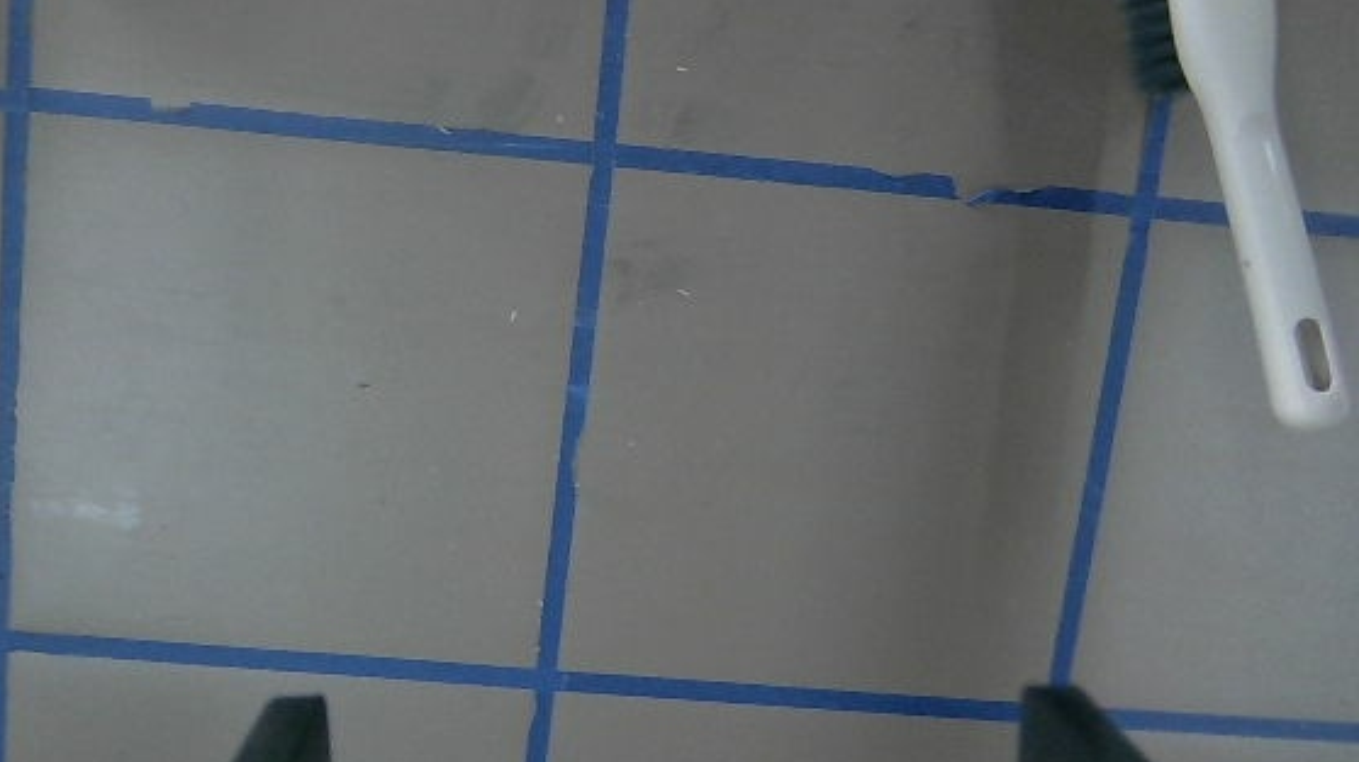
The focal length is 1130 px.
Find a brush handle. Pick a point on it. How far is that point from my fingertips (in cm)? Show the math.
Where the fingertips would meet: pixel (668, 717), depth ≈ 16.0 cm
Brush handle: pixel (1296, 337), depth ≈ 42.5 cm
Forward = object depth - fingertip depth = 42.5 - 16.0 = 26.5 cm
Right of the fingertips ≈ 25.7 cm
Down from the fingertips ≈ -4.8 cm
Distance = √(forward² + right² + down²) = √(26.5² + 25.7² + (-4.8)²) = 37.2 cm
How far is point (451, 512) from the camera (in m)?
0.502
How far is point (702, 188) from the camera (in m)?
0.484
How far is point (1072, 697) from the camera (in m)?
0.140
